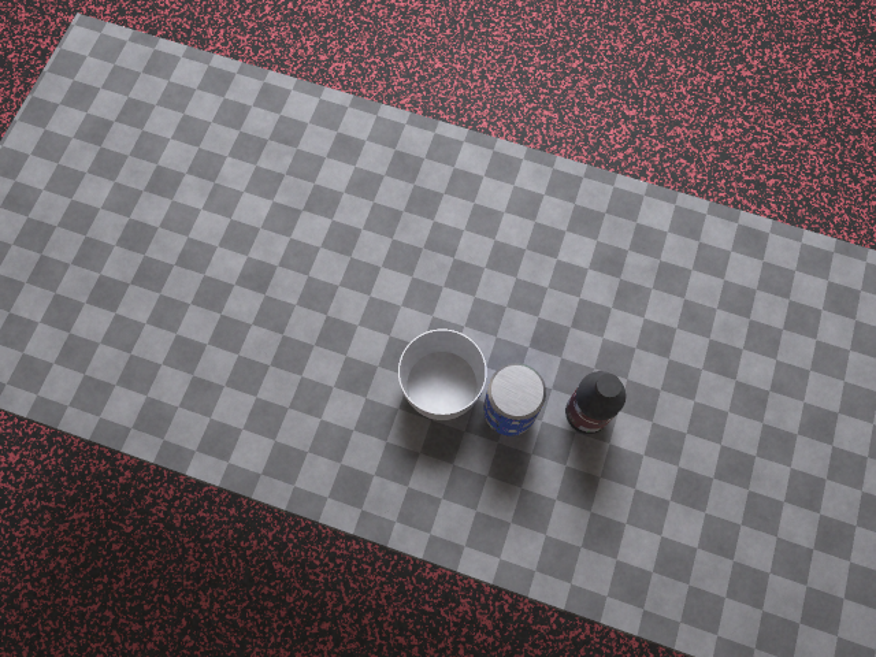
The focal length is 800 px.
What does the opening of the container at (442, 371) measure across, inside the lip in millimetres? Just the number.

113

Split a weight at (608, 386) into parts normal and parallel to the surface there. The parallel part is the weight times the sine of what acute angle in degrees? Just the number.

1

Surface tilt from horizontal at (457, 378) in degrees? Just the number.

0

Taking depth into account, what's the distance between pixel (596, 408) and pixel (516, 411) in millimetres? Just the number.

99

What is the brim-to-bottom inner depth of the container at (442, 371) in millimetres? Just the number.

71

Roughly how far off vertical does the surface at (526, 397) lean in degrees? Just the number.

90

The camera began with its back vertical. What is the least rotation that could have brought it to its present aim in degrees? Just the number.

71

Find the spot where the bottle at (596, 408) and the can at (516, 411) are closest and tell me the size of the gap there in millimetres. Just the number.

40

